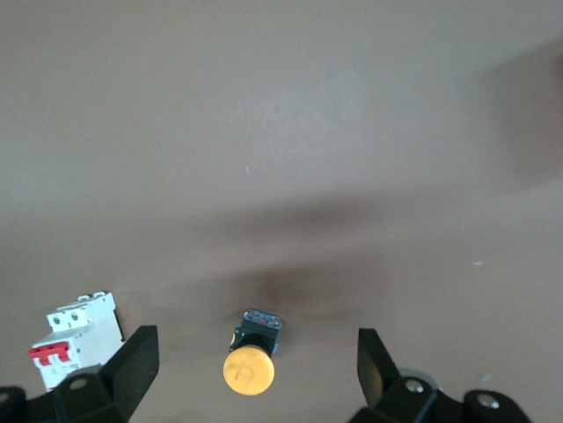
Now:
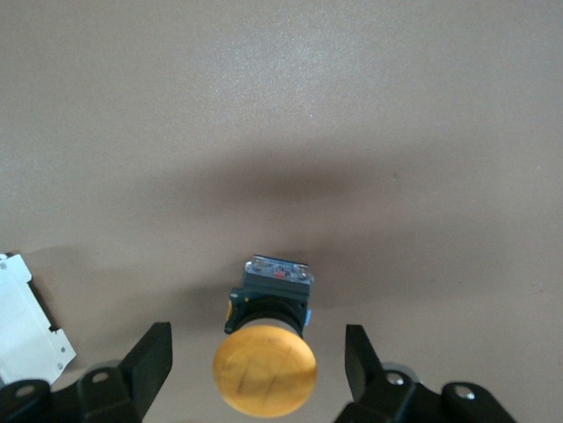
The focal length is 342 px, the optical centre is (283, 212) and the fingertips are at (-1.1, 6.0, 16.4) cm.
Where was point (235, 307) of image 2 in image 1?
[236, 338]
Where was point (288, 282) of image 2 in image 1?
[267, 327]
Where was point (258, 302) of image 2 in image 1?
[249, 336]
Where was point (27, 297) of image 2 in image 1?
[113, 320]
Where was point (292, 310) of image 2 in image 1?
[266, 343]
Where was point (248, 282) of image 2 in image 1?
[244, 325]
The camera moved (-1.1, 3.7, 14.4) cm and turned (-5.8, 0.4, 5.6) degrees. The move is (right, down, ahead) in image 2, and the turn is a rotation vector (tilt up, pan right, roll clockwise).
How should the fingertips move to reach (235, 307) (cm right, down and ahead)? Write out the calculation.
Same point in image 1: (236, 338)
Lens distortion: small, but the point shifts too little to triangulate reliably
Depth ≈ 16.1 cm
Right of the camera = (x − centre x) × depth ÷ focal length = (235 − 283) × 16.1 ÷ 342 = -2.3 cm
Down from the camera = (y − centre y) × depth ÷ focal length = (307 − 212) × 16.1 ÷ 342 = 4.5 cm
From the fingertips = (right, down, depth) − fingertips = (-2.3, 4.5, 16.1) − (-1.1, 6.0, 16.4) = (-1.2, -1.5, -0.3) cm
Is that point where the fingertips would close? maybe
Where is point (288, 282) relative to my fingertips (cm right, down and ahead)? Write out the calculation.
Same point in image 1: (267, 327)
Lens distortion: small
Corrected for the turn = (267, 327) rotated by (5.8, -0.4, -5.6) degrees = (274, 291)
Parallax in x = 274 − 288 = -14 px
Pixels from centre = 274 − 283 = -9 px
Depth = (focal length × move right − pixels from centre × move ahead) ÷ parallax = (342 × (-1.1) − (-9) × 14.4) ÷ (-14) = (-376.2 − (-129.6)) ÷ (-14) = -246.6 ÷ (-14) = 17.6 cm
Right of the camera = (x − centre x) × depth ÷ focal length = (288 − 283) × 17.6 ÷ 342 = 0.3 cm
Down from the camera = (y − centre y) × depth ÷ focal length = (282 − 212) × 17.6 ÷ 342 = 3.6 cm
From the fingertips = (right, down, depth) − fingertips = (0.3, 3.6, 17.6) − (-1.1, 6.0, 16.4) = (1.4, -2.4, 1.2) cm
Is that point where the fingertips would close? no
